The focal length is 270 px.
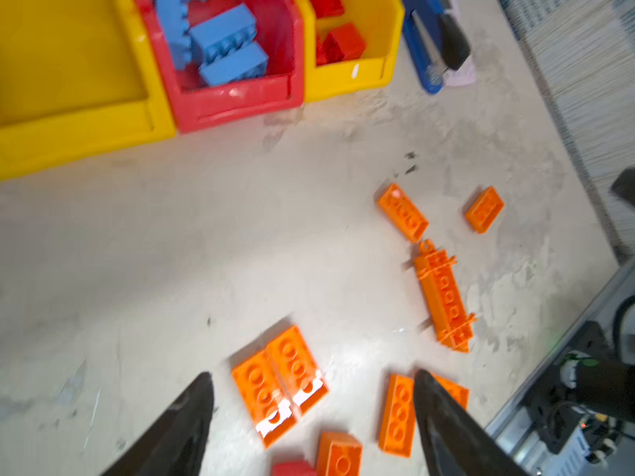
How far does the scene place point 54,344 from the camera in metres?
0.189

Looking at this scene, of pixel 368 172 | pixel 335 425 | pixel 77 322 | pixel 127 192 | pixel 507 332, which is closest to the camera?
pixel 77 322

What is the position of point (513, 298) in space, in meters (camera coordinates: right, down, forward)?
(0.269, 0.076, 0.373)

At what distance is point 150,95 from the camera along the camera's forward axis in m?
0.189

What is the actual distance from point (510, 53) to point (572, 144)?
0.214m

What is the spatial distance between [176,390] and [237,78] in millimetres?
254

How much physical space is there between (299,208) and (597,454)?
0.511 metres

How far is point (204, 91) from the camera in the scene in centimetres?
21.0

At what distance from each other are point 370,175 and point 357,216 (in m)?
0.053

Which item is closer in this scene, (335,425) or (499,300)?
(335,425)

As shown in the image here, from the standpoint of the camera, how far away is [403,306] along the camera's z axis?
303 mm

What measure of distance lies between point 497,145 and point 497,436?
1.219ft

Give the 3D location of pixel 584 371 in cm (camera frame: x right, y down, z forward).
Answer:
(32.9, 15.3, 34.0)

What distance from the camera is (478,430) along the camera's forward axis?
0.232ft

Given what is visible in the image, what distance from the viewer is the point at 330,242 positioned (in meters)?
0.282

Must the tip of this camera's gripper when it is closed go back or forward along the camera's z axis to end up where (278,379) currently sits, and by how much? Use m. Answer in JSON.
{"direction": "forward", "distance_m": 0.136}

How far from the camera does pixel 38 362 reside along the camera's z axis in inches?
7.26

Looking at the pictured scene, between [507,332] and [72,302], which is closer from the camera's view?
[72,302]

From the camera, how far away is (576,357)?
0.369 metres

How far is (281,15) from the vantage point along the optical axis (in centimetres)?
22.4

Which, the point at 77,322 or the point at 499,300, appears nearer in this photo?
the point at 77,322

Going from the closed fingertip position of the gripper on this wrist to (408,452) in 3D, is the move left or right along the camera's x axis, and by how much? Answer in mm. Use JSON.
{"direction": "right", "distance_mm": 90}

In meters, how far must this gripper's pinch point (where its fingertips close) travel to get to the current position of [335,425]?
0.198

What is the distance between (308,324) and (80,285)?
0.608 ft

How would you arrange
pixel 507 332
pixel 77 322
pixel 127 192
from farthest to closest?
pixel 507 332 → pixel 127 192 → pixel 77 322

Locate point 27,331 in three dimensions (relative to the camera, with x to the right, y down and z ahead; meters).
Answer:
(-0.203, 0.061, 0.185)

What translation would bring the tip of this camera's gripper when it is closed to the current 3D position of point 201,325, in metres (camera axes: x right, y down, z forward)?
(-0.096, 0.021, 0.130)
